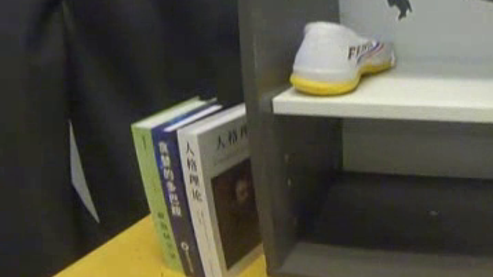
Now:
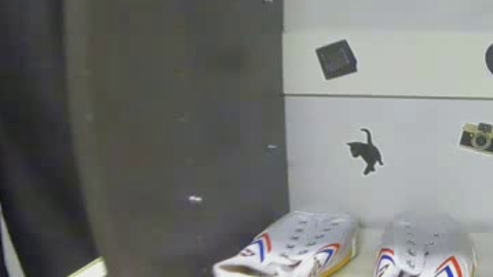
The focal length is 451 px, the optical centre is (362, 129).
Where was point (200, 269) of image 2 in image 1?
[293, 46]
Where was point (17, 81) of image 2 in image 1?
out of view
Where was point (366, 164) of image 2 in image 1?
[400, 11]
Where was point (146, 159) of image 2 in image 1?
out of view
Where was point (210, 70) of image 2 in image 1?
out of view
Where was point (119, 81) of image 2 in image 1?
out of view
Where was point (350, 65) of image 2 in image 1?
out of view
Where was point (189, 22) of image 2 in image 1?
out of view
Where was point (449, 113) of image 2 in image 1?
out of view
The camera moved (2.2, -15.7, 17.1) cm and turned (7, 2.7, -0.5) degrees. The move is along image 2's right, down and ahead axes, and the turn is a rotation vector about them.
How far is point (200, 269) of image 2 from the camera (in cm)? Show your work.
In image 1: (293, 46)
Lens distortion: too large to triangulate
Depth: about 29.1 cm
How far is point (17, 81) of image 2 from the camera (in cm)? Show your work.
In image 1: out of view, so can't triangulate
Depth: about 64.2 cm
